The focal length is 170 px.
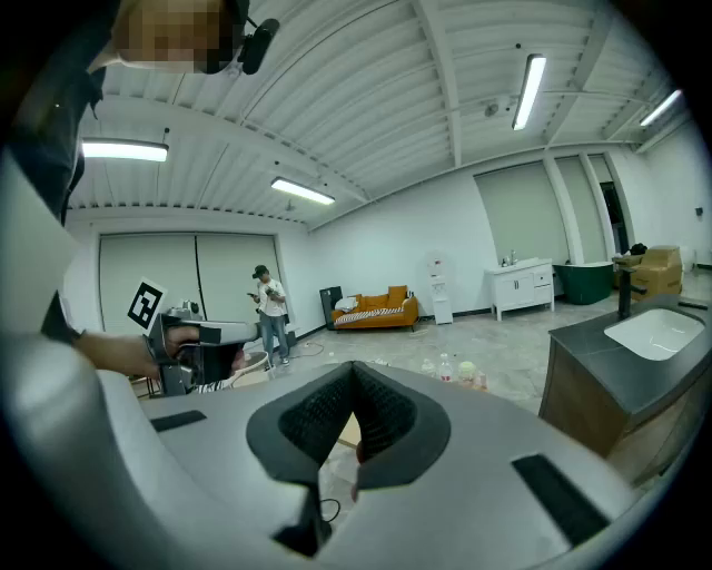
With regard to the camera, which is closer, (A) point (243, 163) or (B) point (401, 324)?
(A) point (243, 163)

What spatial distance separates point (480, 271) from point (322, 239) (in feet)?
12.20

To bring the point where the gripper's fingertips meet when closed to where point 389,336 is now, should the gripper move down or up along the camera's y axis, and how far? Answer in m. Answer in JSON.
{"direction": "down", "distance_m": 0.921}

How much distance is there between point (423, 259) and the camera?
316.3cm

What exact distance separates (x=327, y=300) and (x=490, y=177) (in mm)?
4393

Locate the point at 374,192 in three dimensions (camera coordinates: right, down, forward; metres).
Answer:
(0.376, -1.935, 3.335)

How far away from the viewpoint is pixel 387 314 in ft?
9.98

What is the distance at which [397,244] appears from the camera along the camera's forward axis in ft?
11.09

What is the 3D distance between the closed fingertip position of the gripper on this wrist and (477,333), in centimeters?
272.1

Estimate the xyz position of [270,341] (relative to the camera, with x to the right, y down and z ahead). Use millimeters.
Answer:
(-1404, 967, 2481)

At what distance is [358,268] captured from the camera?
3.91 metres

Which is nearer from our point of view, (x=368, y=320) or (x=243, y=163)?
(x=243, y=163)

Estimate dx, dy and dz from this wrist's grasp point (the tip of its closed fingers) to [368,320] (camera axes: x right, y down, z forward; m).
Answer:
(0.240, 0.688, 3.099)

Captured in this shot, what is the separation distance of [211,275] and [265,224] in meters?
1.59

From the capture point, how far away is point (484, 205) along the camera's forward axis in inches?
99.47

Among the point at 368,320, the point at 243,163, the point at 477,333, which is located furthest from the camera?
the point at 368,320

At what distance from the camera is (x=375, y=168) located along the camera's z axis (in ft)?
8.58

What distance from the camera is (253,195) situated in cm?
248.6

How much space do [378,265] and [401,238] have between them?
2.460 ft

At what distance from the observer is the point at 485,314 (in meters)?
2.62

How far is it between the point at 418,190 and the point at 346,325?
3.17 meters

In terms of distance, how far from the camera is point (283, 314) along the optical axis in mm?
2616

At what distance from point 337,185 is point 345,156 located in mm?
524

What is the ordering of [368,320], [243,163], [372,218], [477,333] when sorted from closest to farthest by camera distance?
[243,163]
[477,333]
[368,320]
[372,218]

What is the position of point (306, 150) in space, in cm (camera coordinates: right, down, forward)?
(-67.5, -176.1, 186.1)

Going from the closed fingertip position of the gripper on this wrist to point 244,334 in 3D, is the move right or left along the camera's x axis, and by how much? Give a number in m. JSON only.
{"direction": "left", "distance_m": 0.129}

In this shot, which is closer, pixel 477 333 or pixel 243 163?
pixel 243 163
